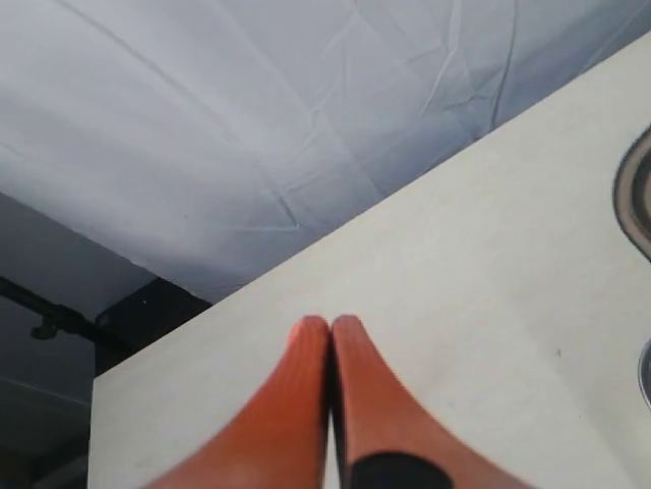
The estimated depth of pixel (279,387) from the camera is 3.3 inches.
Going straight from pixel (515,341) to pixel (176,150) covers 15.1 inches.
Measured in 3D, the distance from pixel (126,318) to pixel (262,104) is 25.7 inches.
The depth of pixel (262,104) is 20.9 inches.
